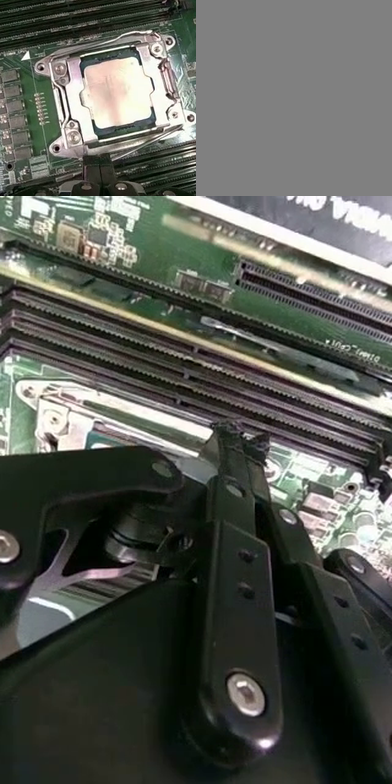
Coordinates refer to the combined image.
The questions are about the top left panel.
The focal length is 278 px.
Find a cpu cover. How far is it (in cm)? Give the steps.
Location: (69, 101)
Opposite edges: (56, 107), (174, 79)
Size in pixels = √((174 - 56)² + (107 - 79)²) = 121 px
True size ≈ 8.3 cm
Depth = focal length × true size / size in pixels = 278 × 8.3 / 121 = 19.1 cm
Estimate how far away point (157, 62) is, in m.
0.20
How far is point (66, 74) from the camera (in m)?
0.19
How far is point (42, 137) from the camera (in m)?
0.18
